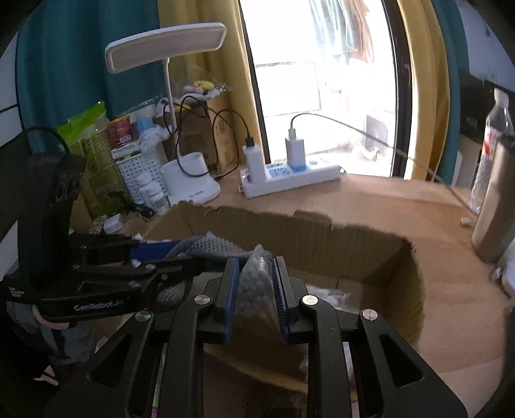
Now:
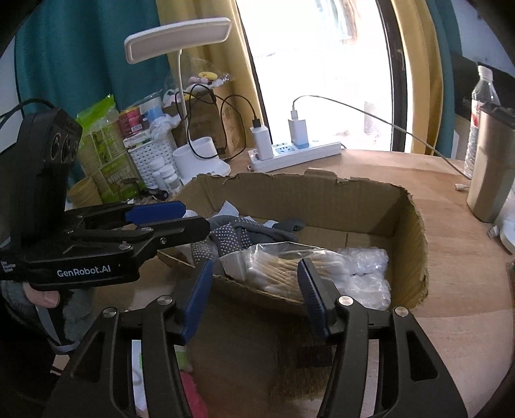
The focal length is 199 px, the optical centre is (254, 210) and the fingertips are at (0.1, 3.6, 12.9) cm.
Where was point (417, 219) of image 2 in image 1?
[417, 275]
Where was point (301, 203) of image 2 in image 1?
[288, 244]
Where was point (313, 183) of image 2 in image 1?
[303, 226]
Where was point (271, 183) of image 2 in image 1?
[257, 221]
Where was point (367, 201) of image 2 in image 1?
[363, 249]
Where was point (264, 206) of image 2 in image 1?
[248, 242]
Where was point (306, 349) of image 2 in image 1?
[275, 410]
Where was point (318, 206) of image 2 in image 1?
[307, 249]
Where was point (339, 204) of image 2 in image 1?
[331, 249]
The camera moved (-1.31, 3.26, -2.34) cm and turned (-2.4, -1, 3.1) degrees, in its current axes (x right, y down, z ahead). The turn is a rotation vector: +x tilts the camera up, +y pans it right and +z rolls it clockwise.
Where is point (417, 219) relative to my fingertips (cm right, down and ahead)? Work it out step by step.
Match in image 1: (417, 275)
Lens distortion: too large to triangulate
Depth by eye ≈ 12.2 cm
Right of the camera ≈ 13.4 cm
Down from the camera ≈ 0.8 cm
From the fingertips = (right, down, depth) − fingertips = (13.4, 0.8, 12.2) − (0.1, 3.6, 12.9) = (13.3, -2.8, -0.7) cm
Between the fingers? no
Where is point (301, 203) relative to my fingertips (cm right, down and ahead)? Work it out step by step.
Match in image 1: (288, 244)
Lens distortion: small
With the camera's turn undone = (288, 244) rotated by (2.4, 1, -3.1) degrees = (293, 234)
Parallax in y = 234 − 203 = 31 px
Pixels from centre = 234 − 210 = 24 px
Depth = (focal length × move down − pixels from centre × move ahead) / parallax = (199 × 3.26 − 24 × (-2.34)) / 31 = (648.74 − (-56.16)) / 31 = 704.9 / 31 = 22.7 cm
Right of the camera ≈ 5.5 cm
Down from the camera ≈ -0.9 cm
From the fingertips = (right, down, depth) − fingertips = (5.5, -0.9, 22.7) − (0.1, 3.6, 12.9) = (5.4, -4.5, 9.8) cm
Between the fingers? no
